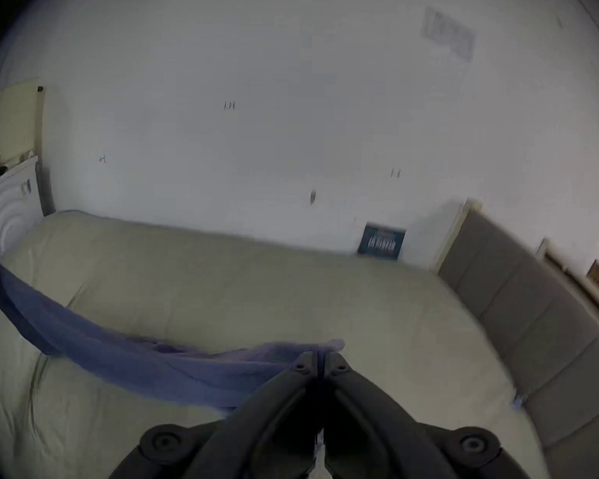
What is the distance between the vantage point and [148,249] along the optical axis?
0.598m

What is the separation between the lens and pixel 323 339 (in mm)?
407

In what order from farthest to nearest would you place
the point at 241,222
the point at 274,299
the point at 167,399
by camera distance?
the point at 241,222 > the point at 274,299 > the point at 167,399

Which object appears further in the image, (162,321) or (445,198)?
(445,198)

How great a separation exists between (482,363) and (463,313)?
0.173 metres

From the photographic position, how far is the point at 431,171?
705 mm

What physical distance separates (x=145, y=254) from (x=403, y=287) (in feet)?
2.568

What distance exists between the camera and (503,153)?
24.32 inches

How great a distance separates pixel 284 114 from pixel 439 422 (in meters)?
0.882

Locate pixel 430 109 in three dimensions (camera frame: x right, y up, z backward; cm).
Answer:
(43.7, 47.0, -59.5)

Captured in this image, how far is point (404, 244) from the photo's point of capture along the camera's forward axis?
2.839 ft

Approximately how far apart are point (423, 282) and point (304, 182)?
1.711ft

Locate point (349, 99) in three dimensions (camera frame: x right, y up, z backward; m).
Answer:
(0.147, 0.460, -0.611)

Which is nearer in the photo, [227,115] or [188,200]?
[227,115]

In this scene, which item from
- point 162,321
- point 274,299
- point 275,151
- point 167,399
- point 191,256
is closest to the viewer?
point 167,399

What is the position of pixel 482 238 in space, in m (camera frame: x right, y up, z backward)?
(0.596, 0.018, -0.550)

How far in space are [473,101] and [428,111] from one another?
222mm

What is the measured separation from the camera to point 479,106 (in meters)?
0.547

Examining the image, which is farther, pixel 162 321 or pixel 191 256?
pixel 191 256

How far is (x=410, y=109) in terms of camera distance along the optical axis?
0.606 metres

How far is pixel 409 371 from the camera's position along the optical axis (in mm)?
338

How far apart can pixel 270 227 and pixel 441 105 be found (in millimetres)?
789

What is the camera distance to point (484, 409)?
22.8 cm
